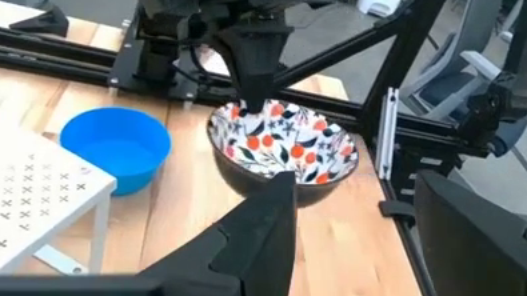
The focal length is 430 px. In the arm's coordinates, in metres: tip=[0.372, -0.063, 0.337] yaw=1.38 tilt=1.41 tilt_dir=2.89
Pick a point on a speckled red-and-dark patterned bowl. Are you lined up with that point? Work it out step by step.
Speckled red-and-dark patterned bowl: at (279, 140)
Where the gripper would land if lowered straight down: below the picture
Offset right in the picture ≈ 0.004 m
Offset up in the picture ≈ 0.239 m
Picture right, in the arm's axes = (cos(yaw), sin(yaw)) = (cos(1.38), sin(1.38)) = (0.190, 0.982)
Picture up, in the arm's axes = (-sin(yaw), cos(yaw)) = (-0.982, 0.190)
Move = offset right · picture right + offset up · picture up = 0.004 · (0.190, 0.982) + 0.239 · (-0.982, 0.190) = (-0.234, 0.049) m
Goal = tip + move = (0.372, -0.063) + (-0.234, 0.049) = (0.138, -0.014) m
Distance to move = √((-0.234)² + 0.049²) = 0.239 m
Lined up (within 0.02 m)? 0.239 ≥ 0.02, so no
